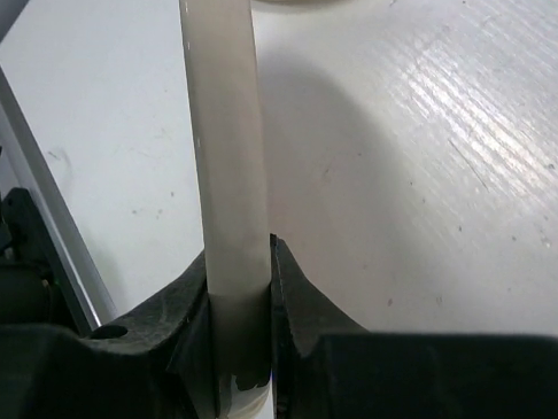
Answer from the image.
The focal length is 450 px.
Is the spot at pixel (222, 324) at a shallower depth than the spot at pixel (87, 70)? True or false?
True.
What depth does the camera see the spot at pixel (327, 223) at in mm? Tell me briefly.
Approximately 247 mm.
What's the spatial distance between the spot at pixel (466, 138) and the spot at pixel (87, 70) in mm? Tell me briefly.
Around 299 mm.
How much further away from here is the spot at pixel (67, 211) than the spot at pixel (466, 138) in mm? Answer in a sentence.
It's 138 mm deeper.
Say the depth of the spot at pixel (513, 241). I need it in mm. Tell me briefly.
209 mm from the camera.
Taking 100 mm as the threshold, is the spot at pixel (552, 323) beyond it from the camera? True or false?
True.
